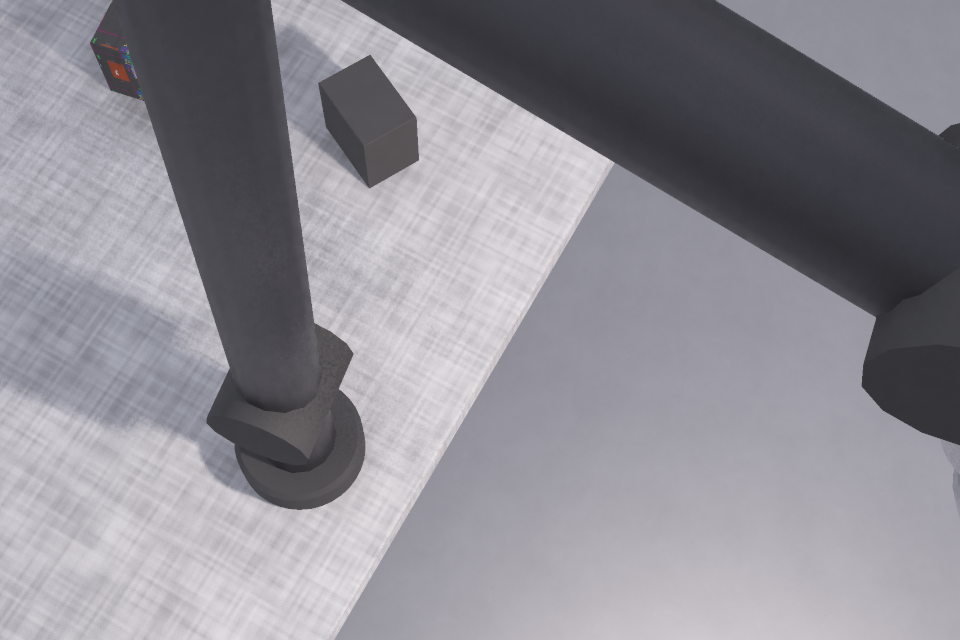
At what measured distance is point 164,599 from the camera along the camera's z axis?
1.06 m

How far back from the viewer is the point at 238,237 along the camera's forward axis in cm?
66.8

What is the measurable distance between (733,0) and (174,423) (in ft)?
4.26

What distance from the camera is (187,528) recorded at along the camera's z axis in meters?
1.08

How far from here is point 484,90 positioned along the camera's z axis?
4.050 ft

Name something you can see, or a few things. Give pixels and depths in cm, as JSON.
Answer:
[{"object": "box", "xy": [369, 121], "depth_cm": 113.7}]

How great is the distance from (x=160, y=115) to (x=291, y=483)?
53.4cm

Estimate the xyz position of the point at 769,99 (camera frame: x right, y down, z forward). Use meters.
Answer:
(0.085, -0.064, 0.408)

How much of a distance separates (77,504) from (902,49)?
146.8 cm

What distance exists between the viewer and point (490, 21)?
16.01 inches

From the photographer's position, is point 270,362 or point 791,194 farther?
point 270,362

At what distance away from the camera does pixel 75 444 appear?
3.633 ft

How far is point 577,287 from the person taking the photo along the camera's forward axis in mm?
1924

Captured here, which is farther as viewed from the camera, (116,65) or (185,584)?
(116,65)

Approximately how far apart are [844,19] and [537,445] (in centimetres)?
81.6

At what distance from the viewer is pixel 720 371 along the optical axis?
1.88 metres

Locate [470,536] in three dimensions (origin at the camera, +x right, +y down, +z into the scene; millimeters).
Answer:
(-12, 277, 1790)

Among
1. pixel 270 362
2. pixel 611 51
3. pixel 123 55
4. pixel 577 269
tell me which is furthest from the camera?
pixel 577 269
